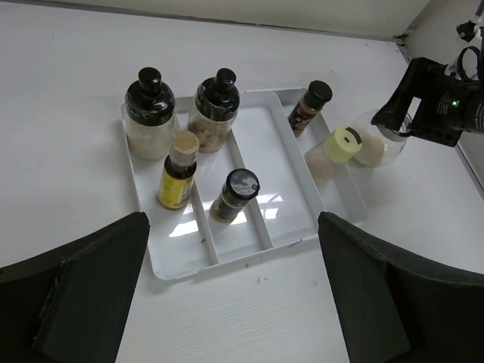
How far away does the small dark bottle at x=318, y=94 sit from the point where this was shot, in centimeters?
Close to 45.3 centimeters.

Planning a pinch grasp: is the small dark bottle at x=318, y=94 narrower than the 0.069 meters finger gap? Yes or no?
Yes.

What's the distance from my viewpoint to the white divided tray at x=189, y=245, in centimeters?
Around 40.4 centimeters.

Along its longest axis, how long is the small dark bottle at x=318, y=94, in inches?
around 3.6 inches

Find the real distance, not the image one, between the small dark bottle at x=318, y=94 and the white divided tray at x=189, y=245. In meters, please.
Roughly 0.296 meters in a straight line.

